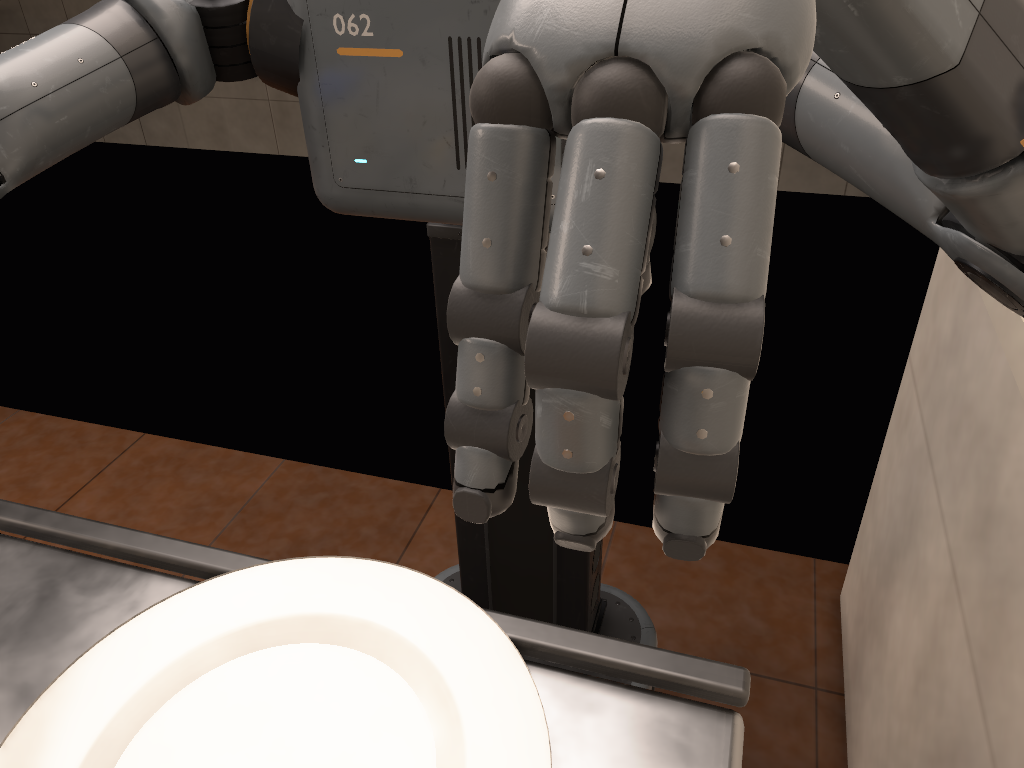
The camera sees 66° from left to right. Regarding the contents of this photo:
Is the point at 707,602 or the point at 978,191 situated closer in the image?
the point at 978,191

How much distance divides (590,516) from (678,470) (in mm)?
23

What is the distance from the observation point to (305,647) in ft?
1.619

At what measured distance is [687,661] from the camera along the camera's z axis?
468mm

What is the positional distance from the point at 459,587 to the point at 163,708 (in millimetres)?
961

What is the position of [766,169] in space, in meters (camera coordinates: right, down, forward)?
(0.047, -0.040, 0.146)

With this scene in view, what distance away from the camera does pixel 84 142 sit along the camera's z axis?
637 mm

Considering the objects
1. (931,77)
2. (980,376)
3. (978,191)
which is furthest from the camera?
(980,376)

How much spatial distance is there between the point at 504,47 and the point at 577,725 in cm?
39.4

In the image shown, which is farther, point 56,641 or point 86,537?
point 86,537

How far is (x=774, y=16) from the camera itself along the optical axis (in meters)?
0.149

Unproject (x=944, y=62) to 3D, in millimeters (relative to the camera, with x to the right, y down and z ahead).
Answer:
(167, -124, 305)

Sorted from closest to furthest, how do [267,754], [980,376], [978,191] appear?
1. [978,191]
2. [267,754]
3. [980,376]

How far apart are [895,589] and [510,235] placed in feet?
4.099

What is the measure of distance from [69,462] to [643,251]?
7.705ft

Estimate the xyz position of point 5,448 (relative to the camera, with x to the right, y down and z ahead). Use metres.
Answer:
(-1.410, 0.180, 2.204)

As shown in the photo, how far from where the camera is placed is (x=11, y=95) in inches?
22.84

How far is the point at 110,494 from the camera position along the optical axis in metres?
2.025

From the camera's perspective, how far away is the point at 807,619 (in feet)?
5.348

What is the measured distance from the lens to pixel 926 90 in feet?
1.035

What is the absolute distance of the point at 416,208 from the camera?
2.349 feet

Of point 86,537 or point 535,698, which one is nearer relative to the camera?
point 535,698

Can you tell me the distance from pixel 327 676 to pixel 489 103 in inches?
16.02
